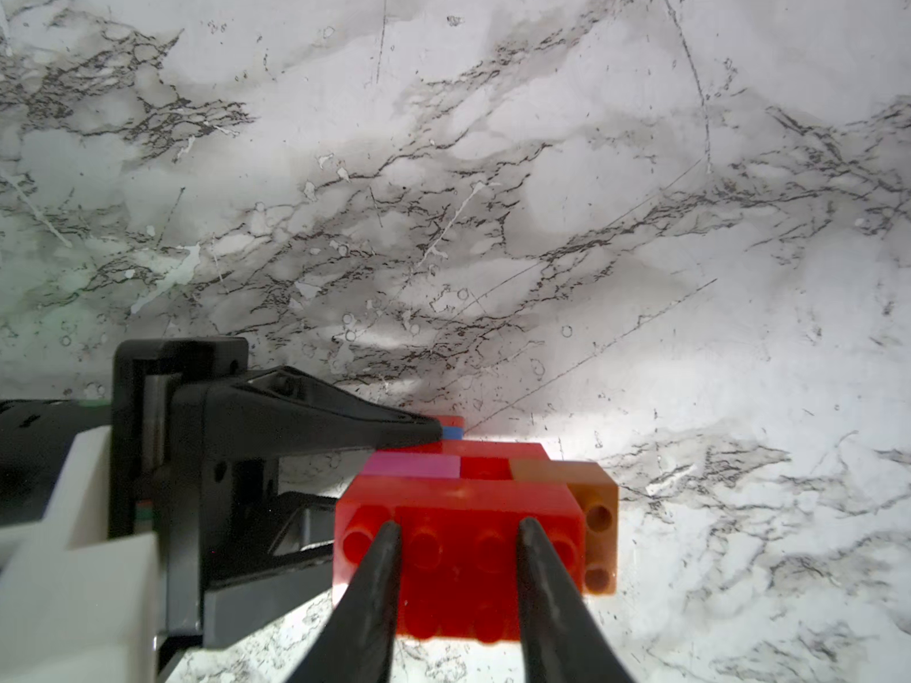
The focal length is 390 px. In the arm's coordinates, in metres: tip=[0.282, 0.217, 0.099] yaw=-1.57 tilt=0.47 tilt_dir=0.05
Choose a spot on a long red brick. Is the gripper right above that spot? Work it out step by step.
Long red brick: pixel (461, 589)
Going straight down, the gripper lands at: (463, 547)
Gap right in the picture ≈ 0.000 m
Gap up in the picture ≈ -0.008 m
Picture right, in the arm's axes = (cos(yaw), sin(yaw)) = (cos(-1.57), sin(-1.57)) = (0.001, -1.000)
Picture up, in the arm's axes = (-sin(yaw), cos(yaw)) = (1.000, 0.001)
Move = gap right × picture right + gap up × picture up = 0.000 × (0.001, -1.000) + (-0.008) × (1.000, 0.001) = (-0.008, 0.000) m
New position = tip + move = (0.282, 0.217) + (-0.008, 0.000) = (0.274, 0.217) m
Distance to move = √((-0.008)² + 0.000²) = 0.008 m
Lined up (within 0.02 m)? 0.008 < 0.02, so yes
